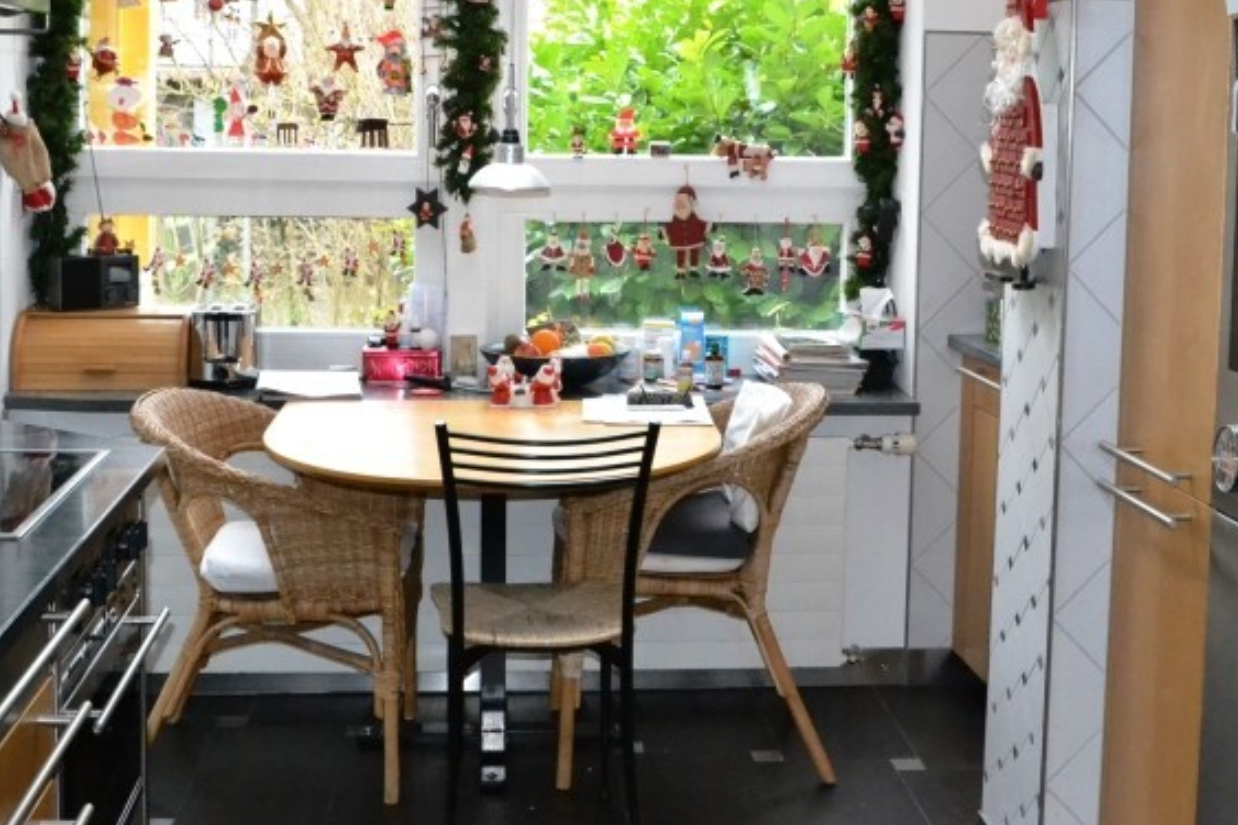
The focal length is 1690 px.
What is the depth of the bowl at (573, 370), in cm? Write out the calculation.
Endpoints: (483, 362), (625, 365)
Physical span ≈ 36.8 cm
Apparent span = √((625 − 483)² + (365 − 362)²) = 142 px
Depth = focal length × physical span / apparent span = 1690 × 36.8 / 142 = 438.0 cm
